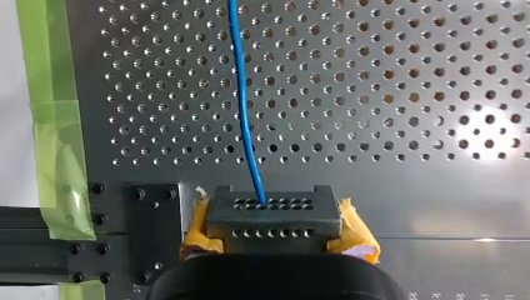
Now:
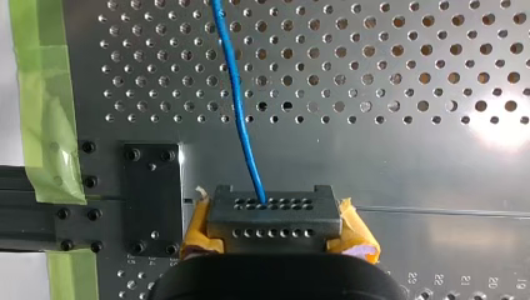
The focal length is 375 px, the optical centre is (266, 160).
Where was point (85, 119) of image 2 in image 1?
[94, 164]
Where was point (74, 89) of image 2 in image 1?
[84, 138]
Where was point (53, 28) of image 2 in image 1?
[65, 85]
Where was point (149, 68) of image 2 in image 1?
[151, 118]
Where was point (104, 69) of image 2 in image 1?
[111, 120]
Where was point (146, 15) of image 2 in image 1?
[148, 74]
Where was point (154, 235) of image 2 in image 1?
[158, 266]
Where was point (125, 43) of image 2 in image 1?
[129, 97]
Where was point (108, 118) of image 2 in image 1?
[115, 162]
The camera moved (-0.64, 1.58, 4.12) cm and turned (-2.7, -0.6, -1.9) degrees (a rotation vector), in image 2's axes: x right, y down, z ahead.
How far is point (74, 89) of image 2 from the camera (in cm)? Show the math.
Same point in image 1: (84, 138)
Lens distortion: small
Without the rotation = (84, 138) rotated by (2.7, 0.6, 1.9) degrees = (89, 114)
Parallax in y = 114 - 89 = 25 px
Pixels from centre = 114 - 160 = -46 px
Depth = (focal length * move down - pixels from centre * move ahead) / parallax = (375 * 1.58 - (-46) * 4.12) / 25 = (592.5 - (-189.52)) / 25 = 782.02 / 25 = 31.3 cm
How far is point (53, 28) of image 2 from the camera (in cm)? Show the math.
Same point in image 1: (65, 85)
Lens distortion: small
Without the rotation = (65, 85) rotated by (2.7, 0.6, 1.9) degrees = (71, 60)
Parallax in y = 60 - 28 = 32 px
Pixels from centre = 60 - 160 = -100 px
Depth = (focal length * move down - pixels from centre * move ahead) / parallax = (375 * 1.58 - (-100) * 4.12) / 32 = (592.5 - (-412)) / 32 = 1004.5 / 32 = 31.4 cm
